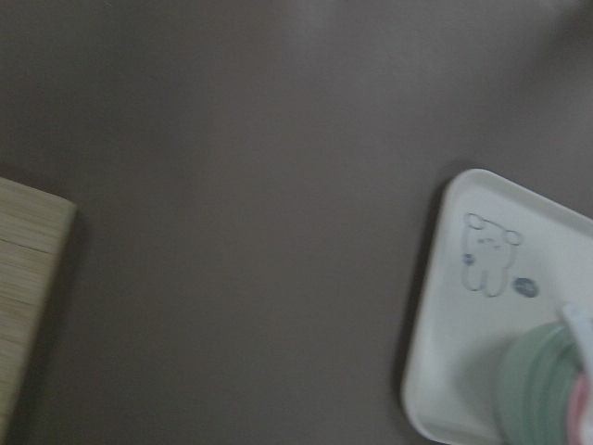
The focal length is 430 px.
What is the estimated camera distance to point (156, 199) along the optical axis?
29.1 centimetres

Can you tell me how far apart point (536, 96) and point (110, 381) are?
421 mm

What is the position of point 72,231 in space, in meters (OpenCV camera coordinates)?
(-0.142, 0.004, 0.273)

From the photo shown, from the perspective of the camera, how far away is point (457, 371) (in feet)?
1.113

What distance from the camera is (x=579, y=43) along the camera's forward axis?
42.0 cm

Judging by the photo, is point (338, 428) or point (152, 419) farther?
point (338, 428)

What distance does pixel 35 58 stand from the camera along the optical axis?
279 mm

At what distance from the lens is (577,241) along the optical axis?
1.277ft

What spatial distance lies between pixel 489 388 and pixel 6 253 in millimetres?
358

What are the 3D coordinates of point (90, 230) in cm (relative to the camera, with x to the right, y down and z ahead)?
(-13.3, 0.3, 27.6)

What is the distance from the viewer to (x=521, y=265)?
0.369 m

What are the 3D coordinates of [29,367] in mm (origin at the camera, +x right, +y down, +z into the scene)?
(-160, 85, 256)

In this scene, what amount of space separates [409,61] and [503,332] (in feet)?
0.782

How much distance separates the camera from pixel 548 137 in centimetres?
39.5

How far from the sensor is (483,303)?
0.354 metres

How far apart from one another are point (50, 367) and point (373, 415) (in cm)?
22.1

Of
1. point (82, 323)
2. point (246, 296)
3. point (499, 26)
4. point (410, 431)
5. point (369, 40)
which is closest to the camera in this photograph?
point (82, 323)

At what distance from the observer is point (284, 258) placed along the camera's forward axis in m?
0.312

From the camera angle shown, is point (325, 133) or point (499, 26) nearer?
point (325, 133)

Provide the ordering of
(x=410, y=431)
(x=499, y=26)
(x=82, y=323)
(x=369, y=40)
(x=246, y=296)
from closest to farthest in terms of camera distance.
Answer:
(x=82, y=323)
(x=246, y=296)
(x=410, y=431)
(x=369, y=40)
(x=499, y=26)

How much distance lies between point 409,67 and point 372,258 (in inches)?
6.45

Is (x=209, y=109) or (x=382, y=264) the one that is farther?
(x=382, y=264)

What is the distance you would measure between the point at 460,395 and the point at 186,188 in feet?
0.861
